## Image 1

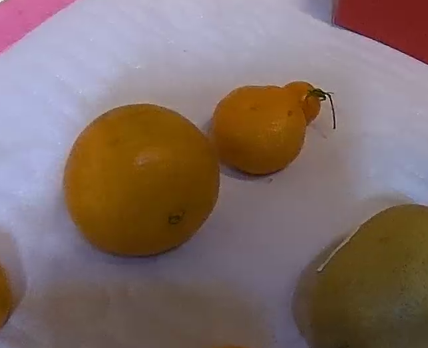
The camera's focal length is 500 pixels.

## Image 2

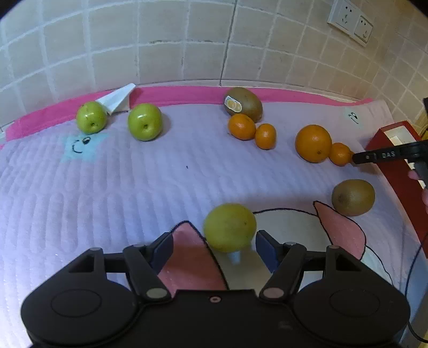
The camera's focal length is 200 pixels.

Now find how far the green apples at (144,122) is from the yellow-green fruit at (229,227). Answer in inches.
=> About 6.5 inches, straight-line.
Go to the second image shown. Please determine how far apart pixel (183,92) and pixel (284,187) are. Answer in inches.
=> Best guess: 8.4 inches.
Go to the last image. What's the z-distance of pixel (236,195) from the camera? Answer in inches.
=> 8.6 inches or so.
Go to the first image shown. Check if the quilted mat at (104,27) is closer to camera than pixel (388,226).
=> Nope
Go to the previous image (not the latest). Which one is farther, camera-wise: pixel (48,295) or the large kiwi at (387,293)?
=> Pixel (48,295) is the farther one.
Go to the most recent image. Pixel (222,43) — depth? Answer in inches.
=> That's 10.5 inches.
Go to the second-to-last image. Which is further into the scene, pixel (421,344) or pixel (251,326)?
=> Pixel (251,326) is further away.
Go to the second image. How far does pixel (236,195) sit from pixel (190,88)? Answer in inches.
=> Best guess: 7.8 inches.
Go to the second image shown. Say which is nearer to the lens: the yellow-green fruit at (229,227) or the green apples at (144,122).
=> The yellow-green fruit is the nearer one.
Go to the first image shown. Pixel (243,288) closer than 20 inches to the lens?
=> Yep
